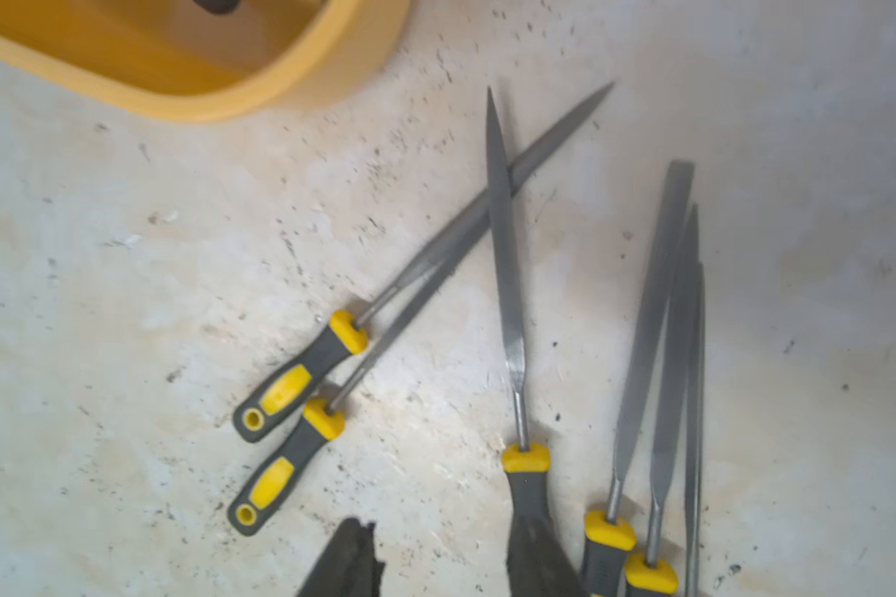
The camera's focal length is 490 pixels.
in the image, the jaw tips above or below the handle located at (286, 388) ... below
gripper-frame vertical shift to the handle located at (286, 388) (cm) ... 4 down
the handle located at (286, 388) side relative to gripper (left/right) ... left
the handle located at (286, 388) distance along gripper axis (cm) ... 8
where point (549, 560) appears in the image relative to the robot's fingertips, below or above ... below
